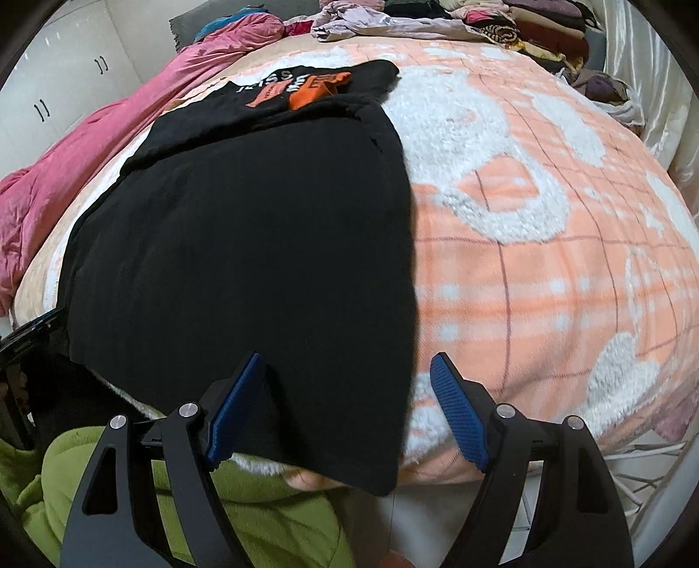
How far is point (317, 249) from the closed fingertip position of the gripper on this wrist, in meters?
0.058

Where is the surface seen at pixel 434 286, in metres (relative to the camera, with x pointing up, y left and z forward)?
(0.000, -0.041, 0.122)

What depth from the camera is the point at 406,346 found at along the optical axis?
0.367ft

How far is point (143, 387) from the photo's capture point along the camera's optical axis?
11.8cm

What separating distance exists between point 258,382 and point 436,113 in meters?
0.238

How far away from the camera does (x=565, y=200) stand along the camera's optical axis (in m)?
0.127

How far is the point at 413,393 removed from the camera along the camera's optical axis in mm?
108

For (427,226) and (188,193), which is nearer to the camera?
(427,226)

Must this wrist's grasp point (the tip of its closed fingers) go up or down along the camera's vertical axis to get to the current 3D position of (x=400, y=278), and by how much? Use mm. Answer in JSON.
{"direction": "up", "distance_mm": 40}

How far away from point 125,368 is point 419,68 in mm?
477

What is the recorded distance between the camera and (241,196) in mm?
162

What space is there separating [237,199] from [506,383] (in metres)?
0.189

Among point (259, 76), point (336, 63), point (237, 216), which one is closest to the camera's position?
point (237, 216)

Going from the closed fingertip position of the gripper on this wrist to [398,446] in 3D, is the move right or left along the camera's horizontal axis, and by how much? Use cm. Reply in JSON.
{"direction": "right", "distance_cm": 2.1}

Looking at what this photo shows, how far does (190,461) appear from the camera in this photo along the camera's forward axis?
0.048 m

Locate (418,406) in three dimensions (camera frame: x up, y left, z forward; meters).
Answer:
(-0.052, -0.031, 0.106)

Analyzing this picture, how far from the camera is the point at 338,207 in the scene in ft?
0.456

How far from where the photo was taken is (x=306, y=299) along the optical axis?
12.6 cm

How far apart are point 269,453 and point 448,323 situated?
10.6cm

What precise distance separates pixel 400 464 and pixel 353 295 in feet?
0.276

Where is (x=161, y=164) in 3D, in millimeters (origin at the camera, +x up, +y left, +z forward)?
(146, 223, 238)

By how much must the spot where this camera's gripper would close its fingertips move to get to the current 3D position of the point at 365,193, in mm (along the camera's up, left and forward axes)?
(87, -9, 10)

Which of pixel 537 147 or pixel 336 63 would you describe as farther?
pixel 336 63

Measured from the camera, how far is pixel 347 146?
0.167m

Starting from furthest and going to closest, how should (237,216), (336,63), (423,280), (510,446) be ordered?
(336,63) > (237,216) > (423,280) > (510,446)

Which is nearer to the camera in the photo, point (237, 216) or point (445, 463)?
point (445, 463)

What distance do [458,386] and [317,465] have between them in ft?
0.240
